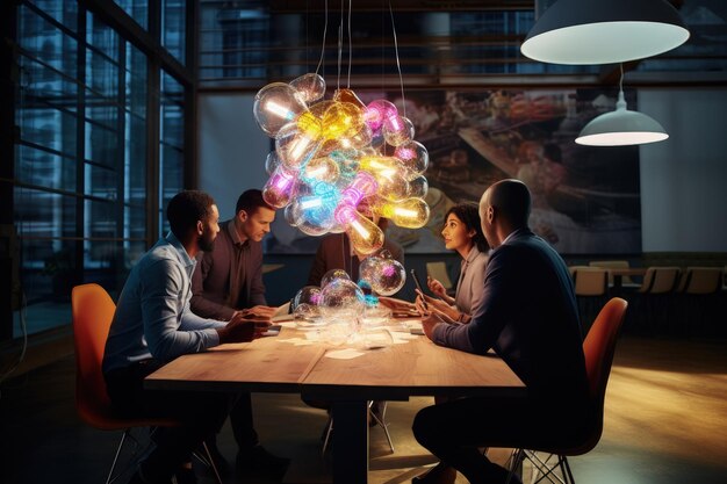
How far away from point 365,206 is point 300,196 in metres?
0.41

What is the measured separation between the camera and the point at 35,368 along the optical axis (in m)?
5.17

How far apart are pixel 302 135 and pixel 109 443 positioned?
219cm

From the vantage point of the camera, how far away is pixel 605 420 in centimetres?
385

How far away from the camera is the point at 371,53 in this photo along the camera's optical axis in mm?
9234

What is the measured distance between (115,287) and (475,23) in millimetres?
6963

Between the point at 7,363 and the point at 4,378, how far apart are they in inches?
13.6

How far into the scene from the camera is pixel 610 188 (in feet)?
30.7

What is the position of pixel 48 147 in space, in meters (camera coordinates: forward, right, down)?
(5.66, -3.27, -0.98)

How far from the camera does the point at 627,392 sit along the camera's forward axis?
458 centimetres

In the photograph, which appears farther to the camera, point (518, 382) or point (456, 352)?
point (456, 352)

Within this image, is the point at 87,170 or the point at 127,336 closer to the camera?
the point at 127,336

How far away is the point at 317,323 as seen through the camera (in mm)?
2684

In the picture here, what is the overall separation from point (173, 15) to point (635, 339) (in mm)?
8579

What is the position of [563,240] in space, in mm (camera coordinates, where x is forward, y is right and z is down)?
(9367, 3441, -20)

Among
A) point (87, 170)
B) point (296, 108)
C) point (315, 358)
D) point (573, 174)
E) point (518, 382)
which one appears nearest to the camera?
point (518, 382)

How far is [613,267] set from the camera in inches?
338

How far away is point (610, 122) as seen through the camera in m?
5.23

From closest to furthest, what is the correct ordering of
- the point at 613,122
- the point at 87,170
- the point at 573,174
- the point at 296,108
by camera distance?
the point at 296,108 < the point at 613,122 < the point at 87,170 < the point at 573,174

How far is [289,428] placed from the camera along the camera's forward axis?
3588 mm

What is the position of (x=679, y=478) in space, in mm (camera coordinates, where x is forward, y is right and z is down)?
(2852, 1655, 1239)

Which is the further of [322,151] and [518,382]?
[322,151]
